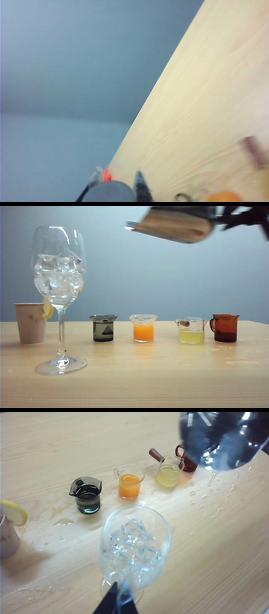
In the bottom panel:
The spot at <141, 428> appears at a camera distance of 62 centimeters.
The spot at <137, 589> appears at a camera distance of 34 centimeters.
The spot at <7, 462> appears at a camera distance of 47 centimeters.
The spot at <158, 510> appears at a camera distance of 45 centimeters.
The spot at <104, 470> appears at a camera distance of 50 centimeters.
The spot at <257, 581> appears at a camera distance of 38 centimeters.
